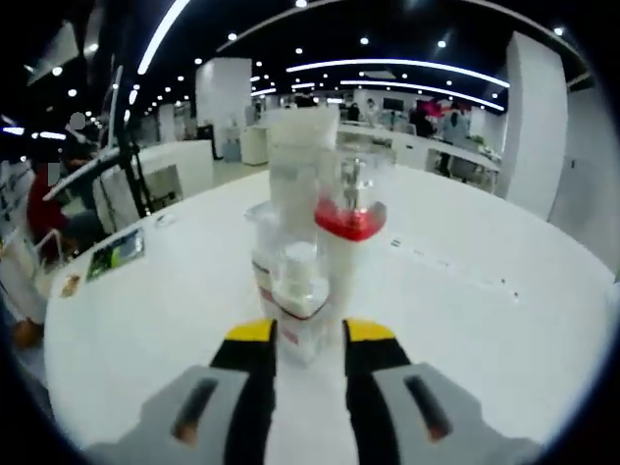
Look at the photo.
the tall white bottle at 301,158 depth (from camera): 0.123 metres
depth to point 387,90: 4.415 metres
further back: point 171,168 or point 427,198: point 171,168
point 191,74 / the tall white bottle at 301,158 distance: 5.894 metres
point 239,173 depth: 3.105 metres
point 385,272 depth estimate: 0.250 metres
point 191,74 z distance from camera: 3.346 metres
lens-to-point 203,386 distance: 0.047 metres
